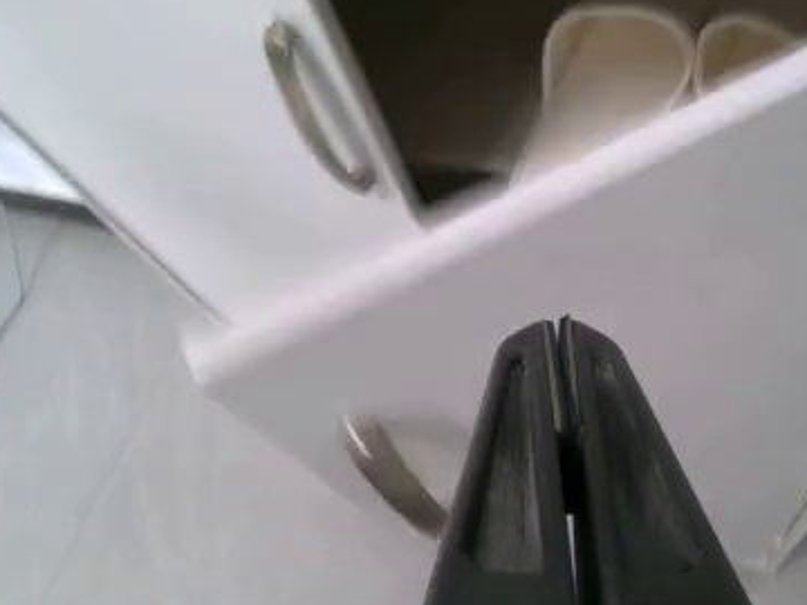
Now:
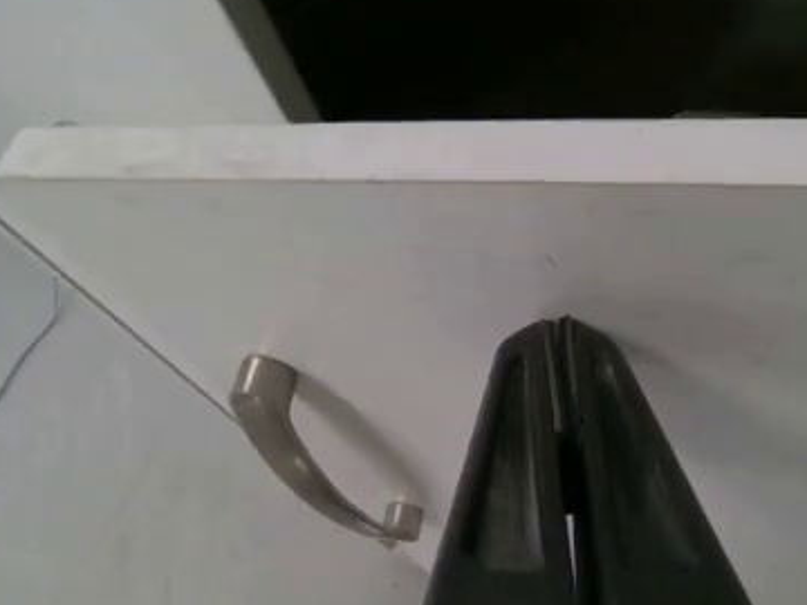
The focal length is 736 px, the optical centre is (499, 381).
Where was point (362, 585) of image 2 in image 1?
[352, 499]
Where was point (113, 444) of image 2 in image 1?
[99, 408]
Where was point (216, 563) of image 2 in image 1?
[215, 499]
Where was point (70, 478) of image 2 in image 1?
[63, 443]
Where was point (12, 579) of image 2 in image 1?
[22, 539]
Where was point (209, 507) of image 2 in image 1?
[201, 451]
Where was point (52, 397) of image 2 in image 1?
[33, 372]
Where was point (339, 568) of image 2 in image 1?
[329, 487]
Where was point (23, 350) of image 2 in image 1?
out of view
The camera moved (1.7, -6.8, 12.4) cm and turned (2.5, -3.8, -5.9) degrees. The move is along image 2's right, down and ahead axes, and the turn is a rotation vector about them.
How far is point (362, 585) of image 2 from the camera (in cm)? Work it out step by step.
In image 1: (352, 499)
Lens distortion: small
Without the rotation = (352, 499) rotated by (-2.5, 3.8, 5.9) degrees = (388, 517)
Shift in y = 517 - 585 = -68 px
Pixels from centre = 517 - 381 = 136 px
Depth = (focal length × move down - pixels from centre × move ahead) / shift = (736 × (-6.8) - 136 × 12.4) / (-68) = (-5004.8 - 1686.4) / (-68) = -6691.2 / (-68) = 98.4 cm
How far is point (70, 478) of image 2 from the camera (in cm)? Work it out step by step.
In image 1: (63, 443)
Lens distortion: small
Without the rotation = (63, 443) rotated by (-2.5, 3.8, 5.9) degrees = (120, 431)
Shift in x = 120 - 70 = 50 px
Pixels from centre = 120 - 499 = -379 px
Depth = (focal length × move right - pixels from centre × move ahead) / shift = (736 × 1.7 - (-379) × 12.4) / 50 = (1251.2 - (-4699.6)) / 50 = 5950.8 / 50 = 119.0 cm
